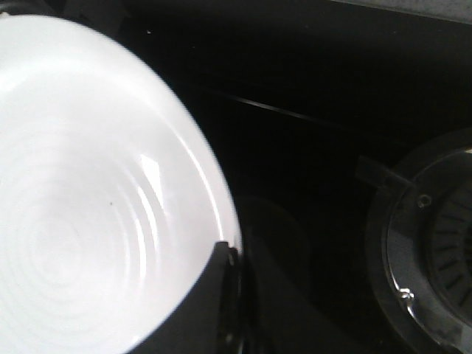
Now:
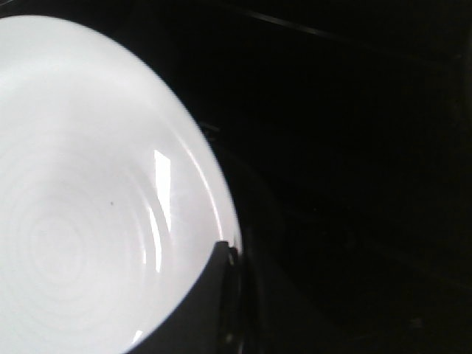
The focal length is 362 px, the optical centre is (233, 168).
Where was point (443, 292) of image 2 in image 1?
out of view
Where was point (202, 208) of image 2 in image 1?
moved
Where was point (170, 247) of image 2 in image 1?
moved
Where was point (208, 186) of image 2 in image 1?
moved
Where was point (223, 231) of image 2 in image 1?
moved
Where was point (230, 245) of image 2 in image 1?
on the gripper
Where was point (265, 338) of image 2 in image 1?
on the gripper
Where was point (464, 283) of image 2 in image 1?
out of view
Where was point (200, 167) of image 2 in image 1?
moved
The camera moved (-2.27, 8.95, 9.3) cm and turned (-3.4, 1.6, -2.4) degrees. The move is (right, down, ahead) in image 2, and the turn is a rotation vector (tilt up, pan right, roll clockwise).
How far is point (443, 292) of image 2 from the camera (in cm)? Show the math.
In image 1: out of view, so can't triangulate
Estimated depth ≈ 16.5 cm
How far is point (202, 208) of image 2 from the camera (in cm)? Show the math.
In image 1: it moved, so can't triangulate
Estimated depth ≈ 12.9 cm
